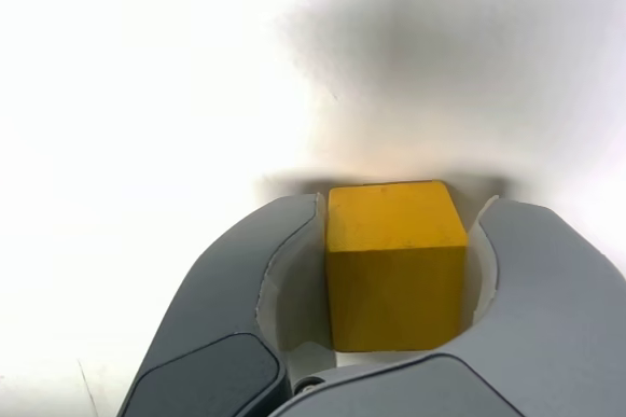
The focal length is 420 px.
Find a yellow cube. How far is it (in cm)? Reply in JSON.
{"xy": [397, 261], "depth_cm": 11.3}
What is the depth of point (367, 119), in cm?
13.9
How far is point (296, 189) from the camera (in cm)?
15.4
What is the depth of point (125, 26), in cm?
12.7
